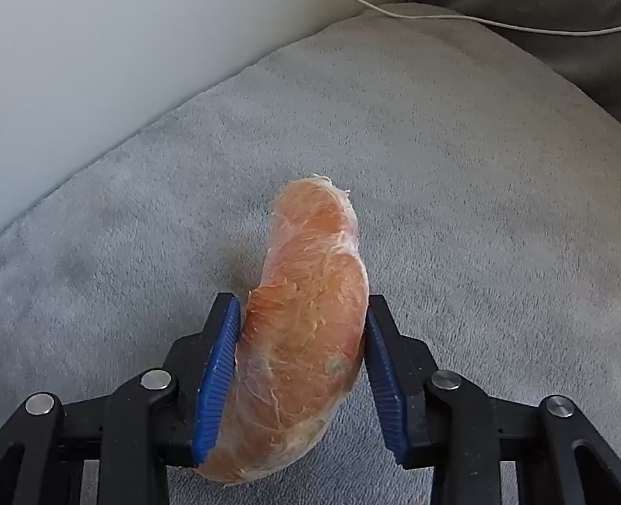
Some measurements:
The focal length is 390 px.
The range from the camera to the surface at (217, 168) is 18.0 cm.
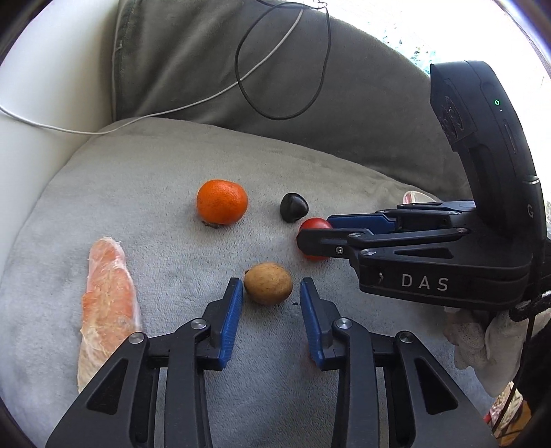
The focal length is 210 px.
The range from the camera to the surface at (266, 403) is 8.6 cm.
